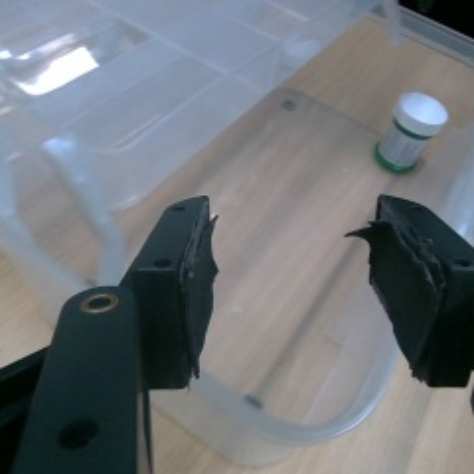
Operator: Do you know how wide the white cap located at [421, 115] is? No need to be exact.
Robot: 39 mm
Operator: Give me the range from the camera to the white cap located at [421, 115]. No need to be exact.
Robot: 332 mm
